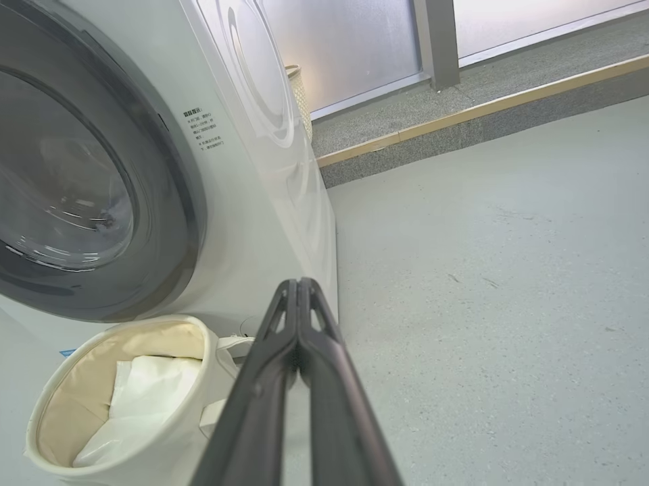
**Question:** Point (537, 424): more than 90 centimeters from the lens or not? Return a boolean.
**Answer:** False

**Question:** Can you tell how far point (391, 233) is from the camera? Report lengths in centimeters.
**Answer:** I'd say 85.9 centimeters.

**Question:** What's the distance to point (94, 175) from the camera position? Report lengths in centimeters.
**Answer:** The camera is 44.2 centimeters from point (94, 175).

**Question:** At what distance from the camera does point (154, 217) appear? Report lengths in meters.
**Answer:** Maybe 0.413 meters.

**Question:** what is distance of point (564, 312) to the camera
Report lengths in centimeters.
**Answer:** It's about 56.2 centimeters away.

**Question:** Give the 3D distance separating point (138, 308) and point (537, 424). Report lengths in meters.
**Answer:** Estimated: 0.592 meters.

